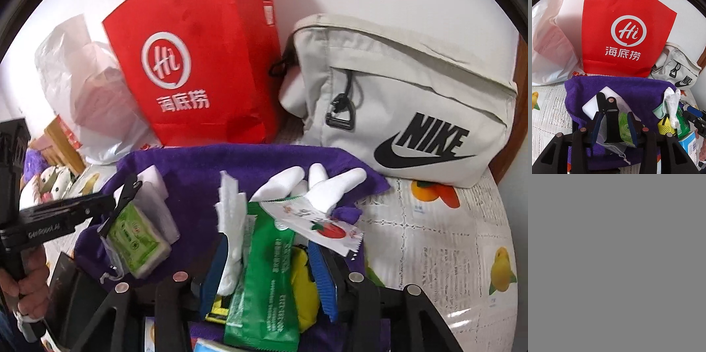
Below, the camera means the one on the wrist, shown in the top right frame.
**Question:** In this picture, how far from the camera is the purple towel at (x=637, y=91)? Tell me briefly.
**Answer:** Depth: 25.2 centimeters.

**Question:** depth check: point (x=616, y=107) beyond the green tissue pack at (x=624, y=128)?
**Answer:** Yep.

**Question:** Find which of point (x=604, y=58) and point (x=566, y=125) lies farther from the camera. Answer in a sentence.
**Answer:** I'd go with point (x=604, y=58).

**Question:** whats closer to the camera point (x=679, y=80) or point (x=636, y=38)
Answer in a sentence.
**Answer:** That would be point (x=636, y=38).

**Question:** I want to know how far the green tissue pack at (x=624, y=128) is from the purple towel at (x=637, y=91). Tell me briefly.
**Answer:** roughly 14.2 centimeters

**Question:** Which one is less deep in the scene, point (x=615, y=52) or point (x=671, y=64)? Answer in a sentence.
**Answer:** Point (x=615, y=52) is closest.

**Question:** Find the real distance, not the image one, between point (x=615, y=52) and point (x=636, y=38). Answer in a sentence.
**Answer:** The distance is about 6.9 centimeters.

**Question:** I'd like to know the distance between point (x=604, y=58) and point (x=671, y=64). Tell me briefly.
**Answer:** Looks like 24.6 centimeters.

